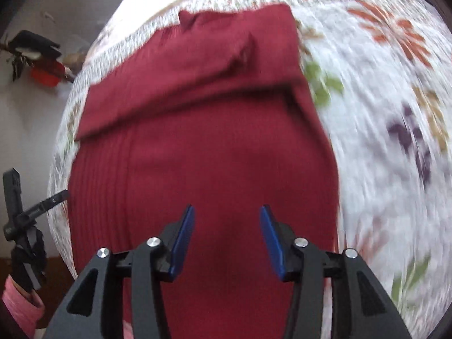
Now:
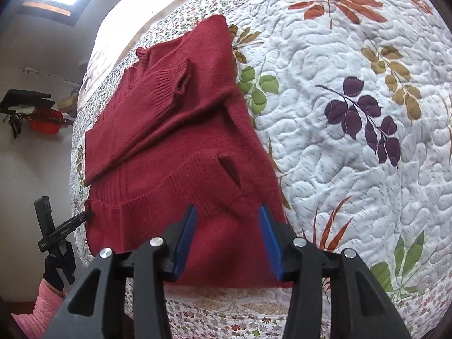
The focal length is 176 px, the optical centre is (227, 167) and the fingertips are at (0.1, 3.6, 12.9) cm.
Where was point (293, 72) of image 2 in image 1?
[359, 82]
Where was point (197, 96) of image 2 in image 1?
[258, 69]
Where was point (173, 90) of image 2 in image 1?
[230, 56]
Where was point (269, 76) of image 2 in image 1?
[334, 77]
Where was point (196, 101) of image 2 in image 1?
[255, 74]
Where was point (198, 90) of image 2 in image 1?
[260, 64]
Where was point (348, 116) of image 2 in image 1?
[403, 134]
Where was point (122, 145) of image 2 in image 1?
[138, 104]
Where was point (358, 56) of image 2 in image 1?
[410, 90]
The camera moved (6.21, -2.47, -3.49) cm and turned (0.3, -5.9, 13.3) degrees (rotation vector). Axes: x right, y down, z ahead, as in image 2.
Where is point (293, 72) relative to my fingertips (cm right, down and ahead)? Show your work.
Same point in image 1: (359, 82)
Lens distortion: too large to triangulate
Depth by eye ≈ 15.6 cm
Right of the camera ≈ 6.9 cm
Down from the camera ≈ -10.0 cm
Offset = (right, down, depth) − fingertips = (6.9, -10.0, 15.6) − (0.1, 3.6, 12.9) = (6.8, -13.6, 2.7) cm
If I closed now, would that point be between the fingertips? no
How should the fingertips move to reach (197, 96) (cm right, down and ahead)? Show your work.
Same point in image 1: (258, 69)
Lens distortion: noticeable, but triangulation still works here
With the camera's turn undone = (258, 69) rotated by (-0.3, 5.9, -13.3) degrees = (253, 62)
Parallax in x = 253 − 197 = 56 px
Pixels from centre = 253 − 227 = 26 px
Depth = (focal length × move right − pixels from centre × move ahead) ÷ parallax = (176 × 6.21 − 26 × (-3.49)) ÷ 56 = (1092.96 − (-90.74)) ÷ 56 = 1183.7 ÷ 56 = 21.1 cm
Right of the camera ≈ -3.9 cm
Down from the camera ≈ -9.1 cm
Offset = (right, down, depth) − fingertips = (-3.9, -9.1, 21.1) − (0.1, 3.6, 12.9) = (-4.0, -12.7, 8.2) cm
If I closed now, would that point be between the fingertips? no
